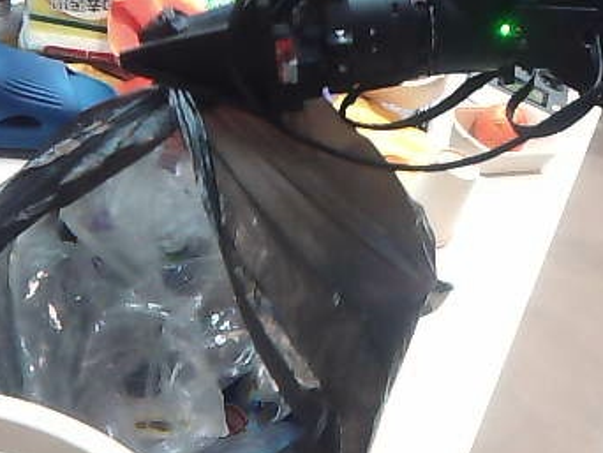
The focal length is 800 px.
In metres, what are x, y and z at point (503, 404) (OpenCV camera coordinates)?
(0.455, 0.403, 1.792)

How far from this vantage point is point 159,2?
88.6 cm

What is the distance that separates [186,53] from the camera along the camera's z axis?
39.8cm

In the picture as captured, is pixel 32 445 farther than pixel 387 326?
No

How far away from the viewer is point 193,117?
0.405 meters

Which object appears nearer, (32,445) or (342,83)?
(32,445)

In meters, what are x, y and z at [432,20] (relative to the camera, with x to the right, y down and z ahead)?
(0.066, -0.105, 0.398)

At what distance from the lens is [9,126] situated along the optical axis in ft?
2.535

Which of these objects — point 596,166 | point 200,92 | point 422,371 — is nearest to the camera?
point 200,92

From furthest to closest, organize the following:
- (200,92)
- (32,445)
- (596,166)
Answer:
(596,166), (200,92), (32,445)

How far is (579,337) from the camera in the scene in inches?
81.31

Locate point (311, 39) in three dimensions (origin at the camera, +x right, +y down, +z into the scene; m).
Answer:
(0.005, -0.093, 0.396)

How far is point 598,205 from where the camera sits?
2634mm

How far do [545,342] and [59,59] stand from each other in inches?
59.22

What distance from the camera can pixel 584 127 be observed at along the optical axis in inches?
50.20

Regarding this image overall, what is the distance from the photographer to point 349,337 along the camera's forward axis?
429 millimetres

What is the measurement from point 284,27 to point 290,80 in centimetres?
2.5

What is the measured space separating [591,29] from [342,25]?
0.400 ft

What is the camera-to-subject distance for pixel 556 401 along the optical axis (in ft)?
6.086

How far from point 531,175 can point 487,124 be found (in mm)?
116

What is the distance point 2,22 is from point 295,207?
65.0 cm

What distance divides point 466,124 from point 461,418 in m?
0.468

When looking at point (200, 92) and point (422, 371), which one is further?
point (422, 371)
